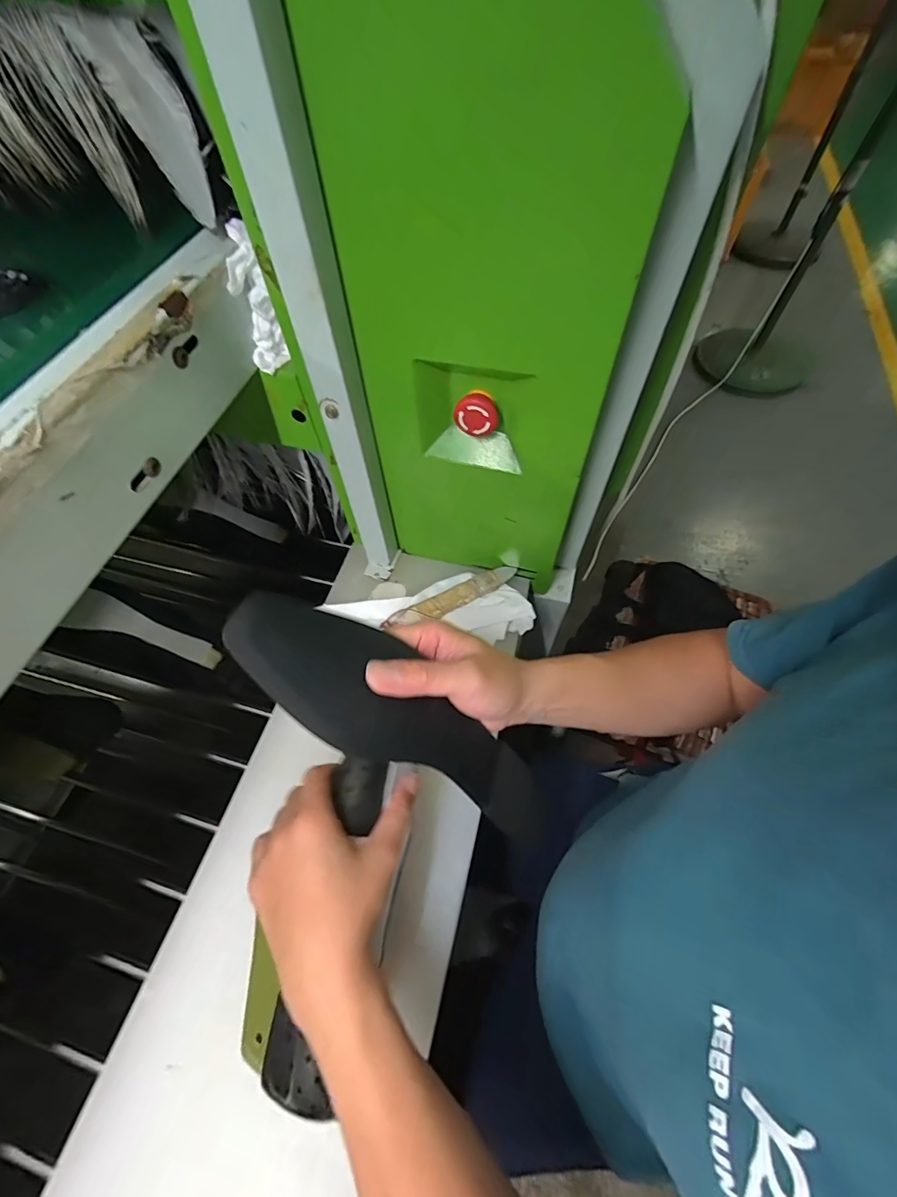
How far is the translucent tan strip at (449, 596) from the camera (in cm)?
53.6
